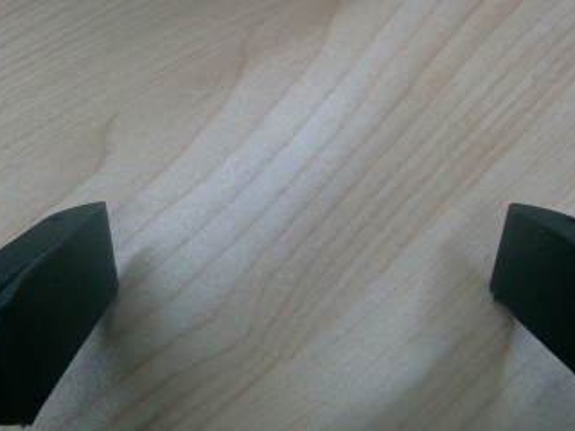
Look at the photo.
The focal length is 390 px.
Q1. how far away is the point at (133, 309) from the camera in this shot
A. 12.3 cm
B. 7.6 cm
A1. A

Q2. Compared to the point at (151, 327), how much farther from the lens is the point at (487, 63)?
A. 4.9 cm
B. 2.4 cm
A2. A

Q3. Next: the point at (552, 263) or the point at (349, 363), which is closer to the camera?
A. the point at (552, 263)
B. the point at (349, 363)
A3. A

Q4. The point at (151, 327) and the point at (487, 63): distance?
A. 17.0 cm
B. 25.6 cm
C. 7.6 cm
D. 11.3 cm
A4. A

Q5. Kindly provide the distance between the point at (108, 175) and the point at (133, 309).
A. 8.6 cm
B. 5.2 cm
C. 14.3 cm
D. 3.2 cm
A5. B

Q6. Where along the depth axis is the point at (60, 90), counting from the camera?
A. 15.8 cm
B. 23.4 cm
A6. A

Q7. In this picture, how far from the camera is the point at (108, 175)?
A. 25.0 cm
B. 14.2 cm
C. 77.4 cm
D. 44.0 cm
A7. B

